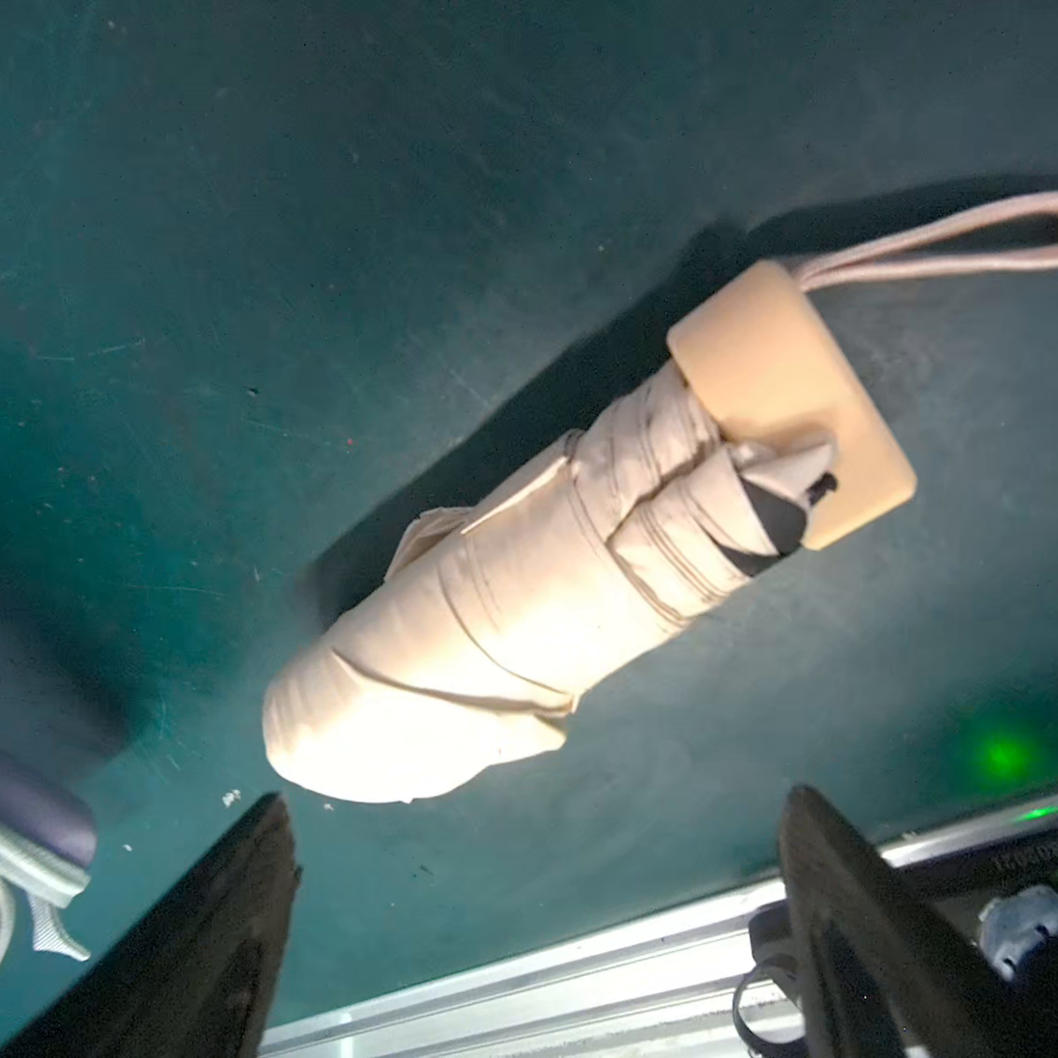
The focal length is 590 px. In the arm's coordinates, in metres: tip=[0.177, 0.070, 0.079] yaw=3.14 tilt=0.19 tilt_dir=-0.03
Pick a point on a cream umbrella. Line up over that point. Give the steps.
Cream umbrella: at (528, 623)
Where the gripper would land: (556, 674)
Offset right in the picture ≈ -0.007 m
Offset up in the picture ≈ 0.012 m
Picture right, in the arm's axes = (cos(yaw), sin(yaw)) = (cos(3.14), sin(3.14)) = (-1.000, 0.002)
Picture up, in the arm's axes = (-sin(yaw), cos(yaw)) = (-0.002, -1.000)
Move = offset right · picture right + offset up · picture up = -0.007 · (-1.000, 0.002) + 0.012 · (-0.002, -1.000) = (0.007, -0.012) m
Goal = tip + move = (0.177, 0.070) + (0.007, -0.012) = (0.184, 0.058) m
Distance to move = √(0.007² + (-0.012)²) = 0.014 m
Lined up already (within 0.02 m)? 0.014 < 0.02, so yes
